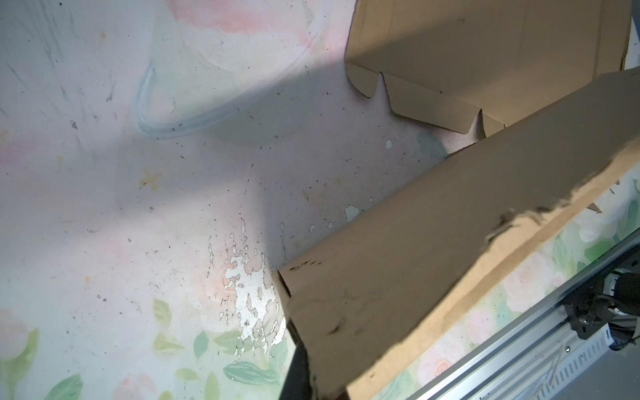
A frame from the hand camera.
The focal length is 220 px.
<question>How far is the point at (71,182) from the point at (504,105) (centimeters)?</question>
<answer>around 55.9 centimeters</answer>
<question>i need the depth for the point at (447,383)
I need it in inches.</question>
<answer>around 12.6 inches</answer>
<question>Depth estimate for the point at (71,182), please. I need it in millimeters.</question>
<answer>around 229 millimeters</answer>
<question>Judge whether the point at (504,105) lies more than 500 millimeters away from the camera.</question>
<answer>no</answer>
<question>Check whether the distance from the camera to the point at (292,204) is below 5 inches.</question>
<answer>no</answer>
